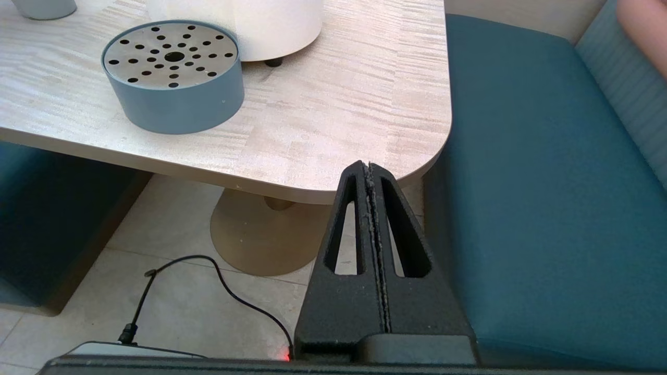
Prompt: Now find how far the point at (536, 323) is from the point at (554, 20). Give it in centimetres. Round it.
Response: 135 cm

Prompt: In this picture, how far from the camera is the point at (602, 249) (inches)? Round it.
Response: 25 in

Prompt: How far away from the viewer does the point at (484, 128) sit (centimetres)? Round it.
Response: 82 cm

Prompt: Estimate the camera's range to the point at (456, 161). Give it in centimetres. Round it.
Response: 76 cm

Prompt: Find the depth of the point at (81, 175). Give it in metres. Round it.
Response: 0.80 m

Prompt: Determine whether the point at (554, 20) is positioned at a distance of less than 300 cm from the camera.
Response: yes

